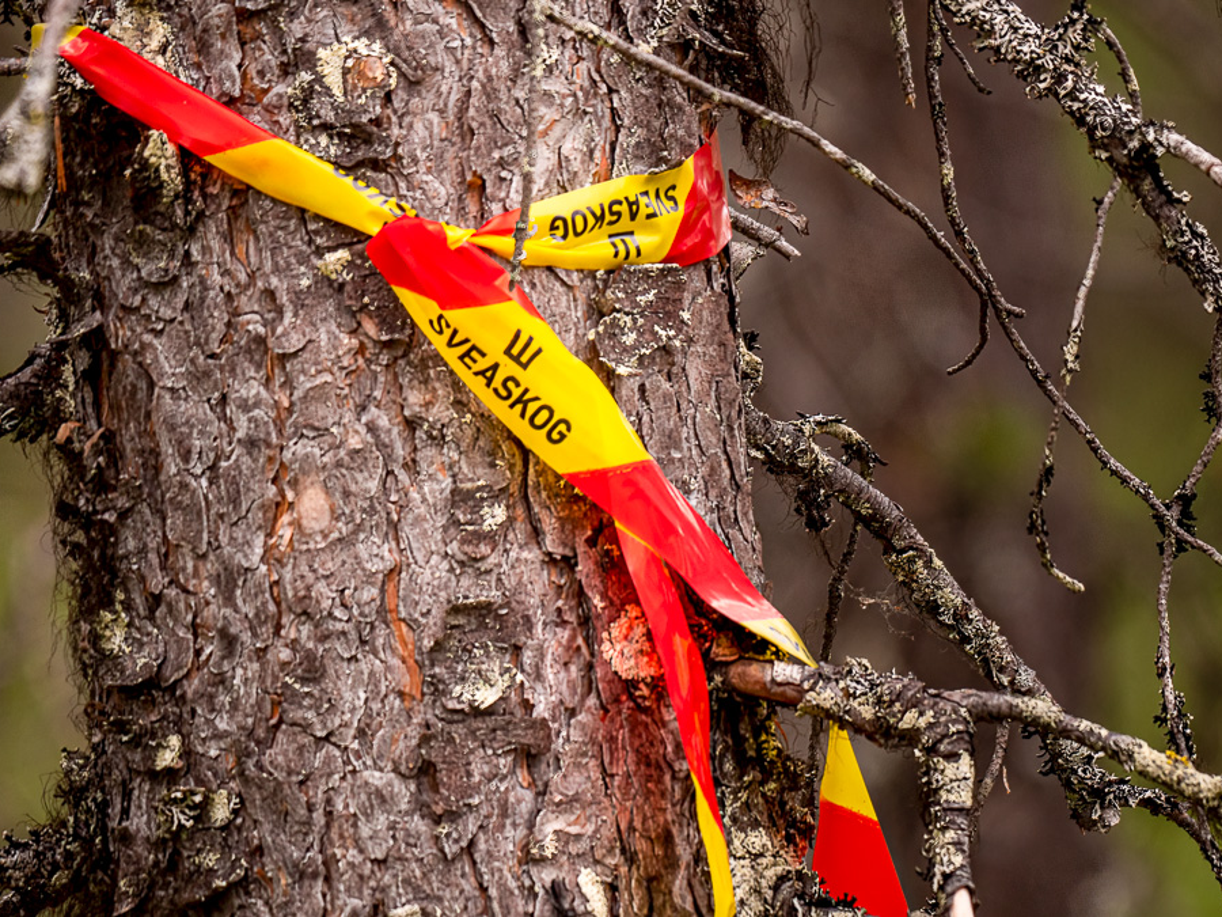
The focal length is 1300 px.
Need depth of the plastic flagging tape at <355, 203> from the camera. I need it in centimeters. 42.2 cm.
